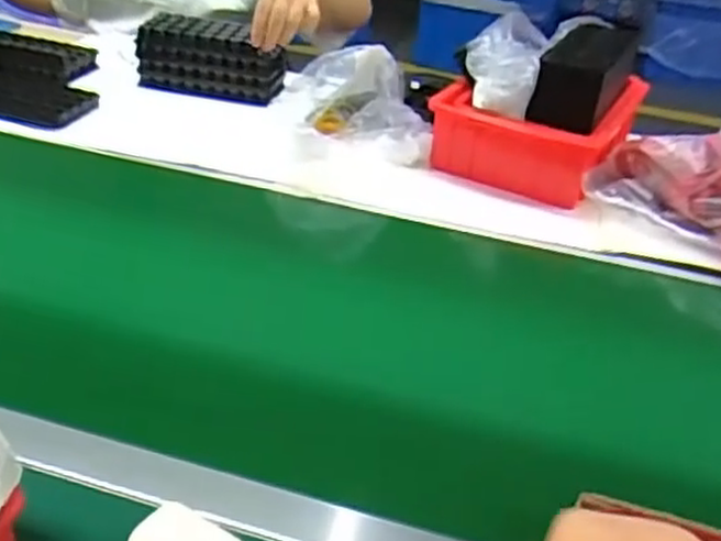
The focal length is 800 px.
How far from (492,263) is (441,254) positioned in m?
0.07

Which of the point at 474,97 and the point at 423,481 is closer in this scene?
the point at 474,97

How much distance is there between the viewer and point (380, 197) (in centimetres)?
91.7

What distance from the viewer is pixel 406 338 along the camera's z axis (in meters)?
1.11

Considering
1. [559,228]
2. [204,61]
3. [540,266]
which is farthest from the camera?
[204,61]

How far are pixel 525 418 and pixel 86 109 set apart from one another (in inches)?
27.95

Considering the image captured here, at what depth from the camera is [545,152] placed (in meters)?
0.93

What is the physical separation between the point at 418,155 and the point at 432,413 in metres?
0.36

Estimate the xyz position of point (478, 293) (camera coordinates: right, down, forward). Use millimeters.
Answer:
(159, 30, 1085)

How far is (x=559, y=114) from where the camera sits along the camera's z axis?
95.3cm

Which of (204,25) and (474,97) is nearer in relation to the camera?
(474,97)

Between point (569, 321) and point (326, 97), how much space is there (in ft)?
1.39

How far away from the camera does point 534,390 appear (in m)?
1.07

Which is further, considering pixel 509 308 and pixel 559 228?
pixel 509 308

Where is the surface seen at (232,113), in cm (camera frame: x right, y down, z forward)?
(-16.7, -20.5, 104.5)

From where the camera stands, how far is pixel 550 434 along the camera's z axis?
104.9 centimetres

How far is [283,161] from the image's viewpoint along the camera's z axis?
957mm

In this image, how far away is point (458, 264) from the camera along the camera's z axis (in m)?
1.09

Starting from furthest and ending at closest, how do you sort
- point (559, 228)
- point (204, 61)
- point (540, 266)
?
point (204, 61), point (540, 266), point (559, 228)

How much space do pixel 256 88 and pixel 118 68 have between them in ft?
0.74

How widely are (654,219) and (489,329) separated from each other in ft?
1.01

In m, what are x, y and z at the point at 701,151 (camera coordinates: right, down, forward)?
(0.379, -0.132, 0.897)

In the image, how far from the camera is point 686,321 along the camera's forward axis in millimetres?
953
